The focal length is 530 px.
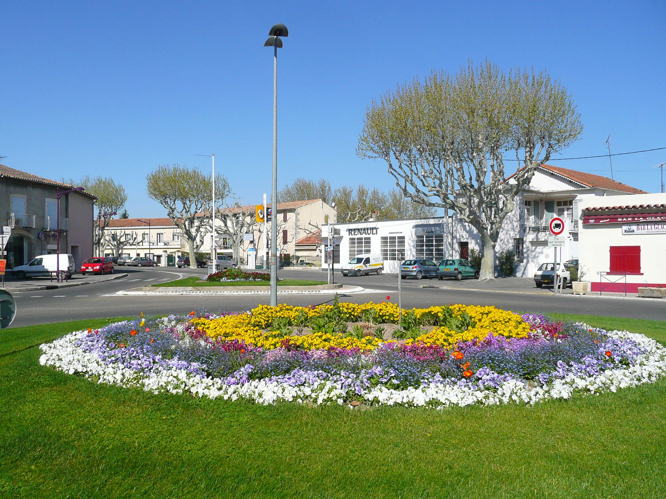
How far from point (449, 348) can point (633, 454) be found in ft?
9.44

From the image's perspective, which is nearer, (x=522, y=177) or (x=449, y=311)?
(x=449, y=311)

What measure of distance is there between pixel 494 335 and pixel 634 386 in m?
2.03

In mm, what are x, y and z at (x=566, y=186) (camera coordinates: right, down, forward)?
(20259, -5467, 46060)

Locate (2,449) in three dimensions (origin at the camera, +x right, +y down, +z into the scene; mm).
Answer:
(-2851, 1728, 4566)

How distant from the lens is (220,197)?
211 feet

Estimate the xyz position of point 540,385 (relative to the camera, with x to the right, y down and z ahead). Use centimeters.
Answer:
(256, 168, 654)

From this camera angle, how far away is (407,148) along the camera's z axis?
116ft

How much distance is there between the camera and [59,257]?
35134 millimetres

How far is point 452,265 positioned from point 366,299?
19911mm

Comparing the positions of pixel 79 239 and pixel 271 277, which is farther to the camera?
pixel 79 239

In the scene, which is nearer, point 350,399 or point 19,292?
point 350,399

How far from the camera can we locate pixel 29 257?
1689 inches

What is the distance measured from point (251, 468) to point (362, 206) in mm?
75423

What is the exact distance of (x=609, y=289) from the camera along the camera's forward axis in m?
26.1

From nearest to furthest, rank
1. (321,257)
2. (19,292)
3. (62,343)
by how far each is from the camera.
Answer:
(62,343)
(19,292)
(321,257)

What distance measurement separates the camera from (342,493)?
389cm

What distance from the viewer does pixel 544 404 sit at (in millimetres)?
5921

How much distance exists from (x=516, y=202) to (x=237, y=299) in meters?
28.7

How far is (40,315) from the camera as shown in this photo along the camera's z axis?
623 inches

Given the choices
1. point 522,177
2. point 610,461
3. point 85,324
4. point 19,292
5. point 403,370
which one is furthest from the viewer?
point 522,177

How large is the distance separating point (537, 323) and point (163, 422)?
23.2 feet

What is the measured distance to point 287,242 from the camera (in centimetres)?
7511
